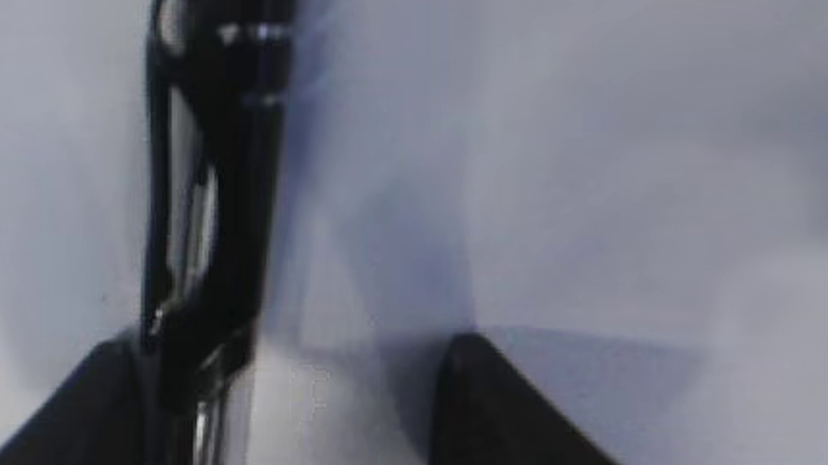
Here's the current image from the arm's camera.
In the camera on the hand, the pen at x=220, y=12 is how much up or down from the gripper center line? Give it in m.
Nudge it 0.046 meters up.
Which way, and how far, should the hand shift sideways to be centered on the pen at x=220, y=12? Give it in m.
I'd say 0.006 meters left.
